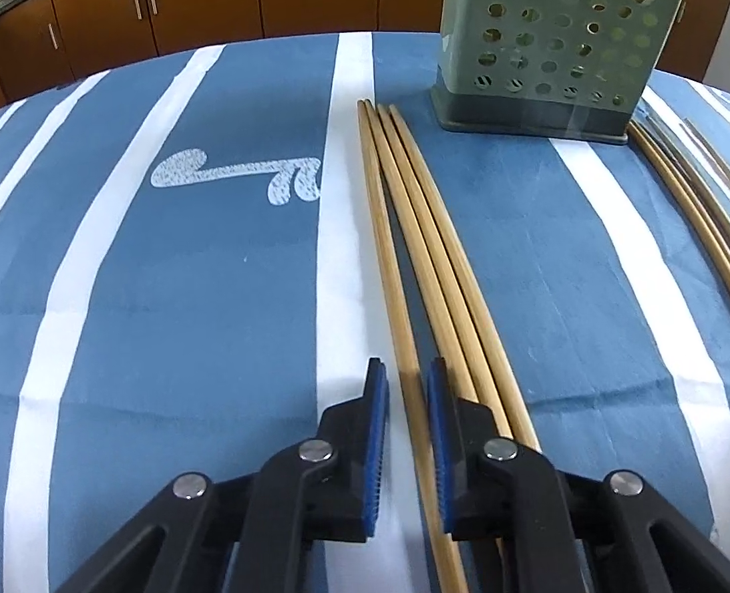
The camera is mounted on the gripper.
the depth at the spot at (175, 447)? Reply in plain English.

The spot at (175, 447) is at a depth of 11.9cm.

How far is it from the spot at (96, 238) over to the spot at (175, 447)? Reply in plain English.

Straight-line distance, the spot at (96, 238) to the spot at (175, 447): 11.9cm.

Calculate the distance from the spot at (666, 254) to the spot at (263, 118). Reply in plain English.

Between the spot at (666, 254) and the spot at (263, 118), the distance is 23.8cm.

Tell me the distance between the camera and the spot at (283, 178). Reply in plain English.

Judging by eye, the spot at (283, 178) is 19.3cm from the camera.

